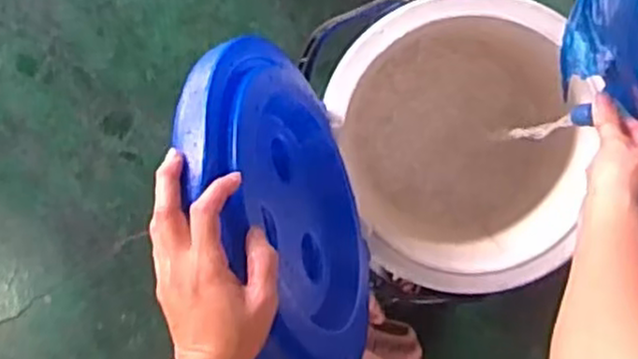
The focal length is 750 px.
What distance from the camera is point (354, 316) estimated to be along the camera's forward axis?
26.95 inches

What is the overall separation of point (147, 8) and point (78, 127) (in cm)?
23.8

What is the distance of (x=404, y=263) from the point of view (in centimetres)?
81.0

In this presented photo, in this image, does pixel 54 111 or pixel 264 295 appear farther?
pixel 54 111

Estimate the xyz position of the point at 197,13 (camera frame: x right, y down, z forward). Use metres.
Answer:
(-0.202, -0.276, 1.227)

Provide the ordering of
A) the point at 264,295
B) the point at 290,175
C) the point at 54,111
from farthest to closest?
the point at 54,111 → the point at 290,175 → the point at 264,295

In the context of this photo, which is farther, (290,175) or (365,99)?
(365,99)

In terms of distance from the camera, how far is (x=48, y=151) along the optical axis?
1277 mm

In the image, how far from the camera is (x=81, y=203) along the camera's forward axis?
131.8 cm

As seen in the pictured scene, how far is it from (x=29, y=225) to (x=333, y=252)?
79.2 cm

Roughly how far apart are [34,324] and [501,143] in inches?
34.36

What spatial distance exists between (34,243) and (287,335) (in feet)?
2.930

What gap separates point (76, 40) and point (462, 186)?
682 mm

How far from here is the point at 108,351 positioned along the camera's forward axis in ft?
4.439

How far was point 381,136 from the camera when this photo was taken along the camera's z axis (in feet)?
3.284

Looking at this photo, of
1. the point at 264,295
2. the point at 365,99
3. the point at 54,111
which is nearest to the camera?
the point at 264,295

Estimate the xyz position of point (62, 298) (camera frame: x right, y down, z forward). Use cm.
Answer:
(-46.6, 21.6, 133.4)

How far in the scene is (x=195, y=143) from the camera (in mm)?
523

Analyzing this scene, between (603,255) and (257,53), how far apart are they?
319 mm

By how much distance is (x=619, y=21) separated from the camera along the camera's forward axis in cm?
57.9

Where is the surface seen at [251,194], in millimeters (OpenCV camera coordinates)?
(-50, 11, 547)

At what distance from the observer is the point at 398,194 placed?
1.033m
